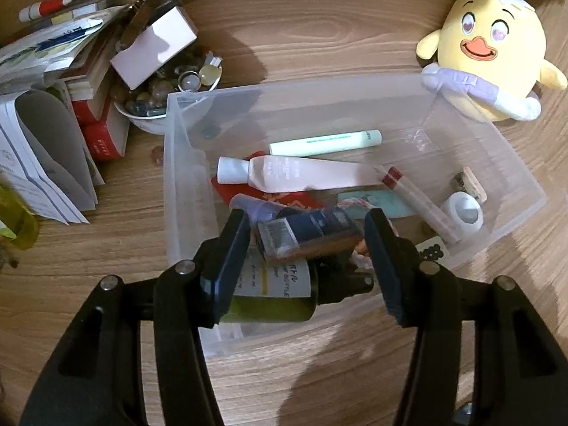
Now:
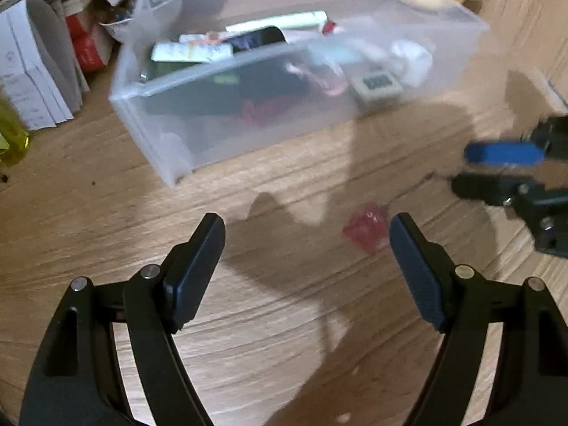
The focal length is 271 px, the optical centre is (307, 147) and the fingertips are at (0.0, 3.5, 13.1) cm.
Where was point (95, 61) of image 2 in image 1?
[110, 151]
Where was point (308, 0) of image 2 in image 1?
[363, 112]
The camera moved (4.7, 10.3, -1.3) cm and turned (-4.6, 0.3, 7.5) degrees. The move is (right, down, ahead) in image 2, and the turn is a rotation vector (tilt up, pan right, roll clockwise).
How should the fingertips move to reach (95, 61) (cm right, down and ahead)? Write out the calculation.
Match in image 1: (110, 151)
Lens distortion: too large to triangulate
Depth by eye ≈ 21.0 cm
Right of the camera ≈ -22.4 cm
Down from the camera ≈ -9.1 cm
From the fingertips = (right, down, depth) - fingertips = (-22.4, -9.1, 21.0) - (0.0, 3.5, 13.1) = (-22.4, -12.6, 7.9) cm
Is that point where the fingertips would close? no
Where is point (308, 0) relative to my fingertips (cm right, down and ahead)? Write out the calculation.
Match in image 1: (363, 112)
Lens distortion: too large to triangulate
Depth by eye ≈ 26.3 cm
Right of the camera ≈ 0.0 cm
Down from the camera ≈ -15.9 cm
From the fingertips = (right, down, depth) - fingertips = (0.0, -15.9, 26.3) - (0.0, 3.5, 13.1) = (0.0, -19.4, 13.2) cm
Is that point where the fingertips would close? no
